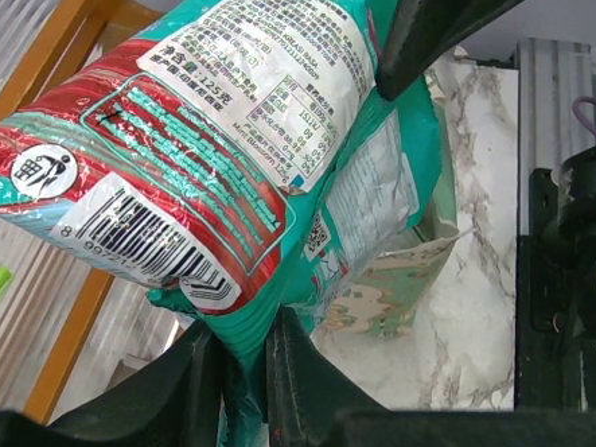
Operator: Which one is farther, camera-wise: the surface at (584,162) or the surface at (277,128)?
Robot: the surface at (584,162)
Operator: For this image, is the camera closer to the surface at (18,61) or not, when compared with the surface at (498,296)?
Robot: yep
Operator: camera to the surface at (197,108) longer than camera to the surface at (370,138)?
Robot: nope
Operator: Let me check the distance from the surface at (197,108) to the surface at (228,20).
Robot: about 1.2 inches
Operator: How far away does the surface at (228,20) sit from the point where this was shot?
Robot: about 5.2 inches
